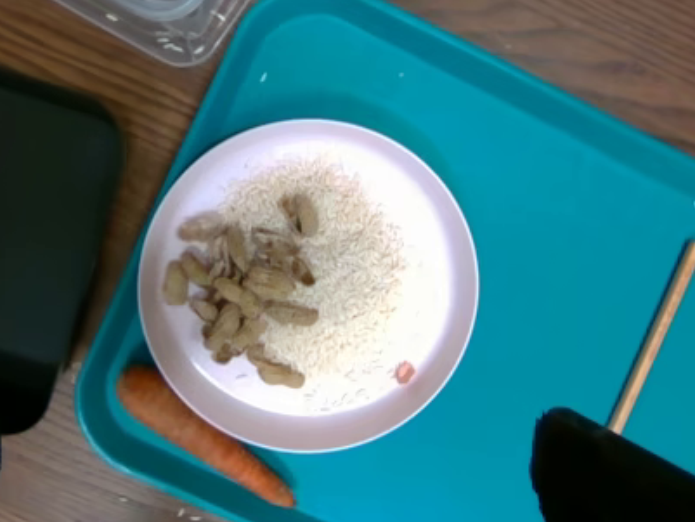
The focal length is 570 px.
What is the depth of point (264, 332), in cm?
31.8
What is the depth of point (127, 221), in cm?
32.5
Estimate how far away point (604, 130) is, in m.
0.308
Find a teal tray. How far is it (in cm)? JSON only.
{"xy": [586, 202], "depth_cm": 32.2}
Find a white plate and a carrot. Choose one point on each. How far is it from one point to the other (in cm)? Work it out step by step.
White plate: pixel (252, 410), depth ≈ 33.1 cm
Carrot: pixel (151, 403), depth ≈ 31.2 cm
Difference across the image ≈ 5.6 cm
Depth difference = 33.1 - 31.2 = 1.9 cm
Distance = sqrt(difference across the image^2 + depth difference^2) = sqrt(5.6^2 + 1.9^2) = 5.9 cm
